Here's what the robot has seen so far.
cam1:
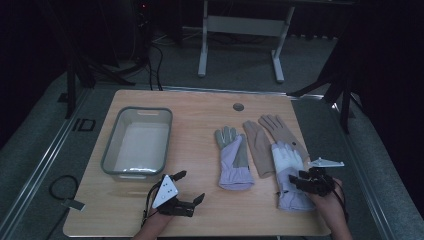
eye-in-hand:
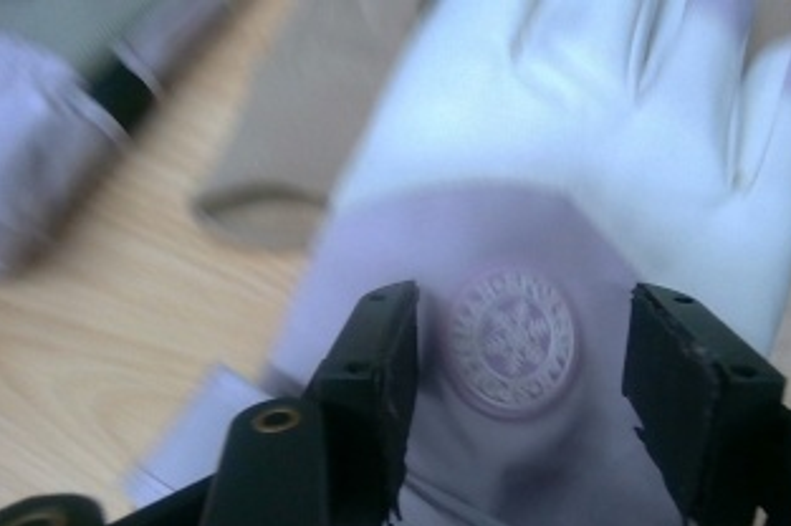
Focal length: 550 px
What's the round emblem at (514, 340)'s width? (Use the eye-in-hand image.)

roughly 2.4 cm

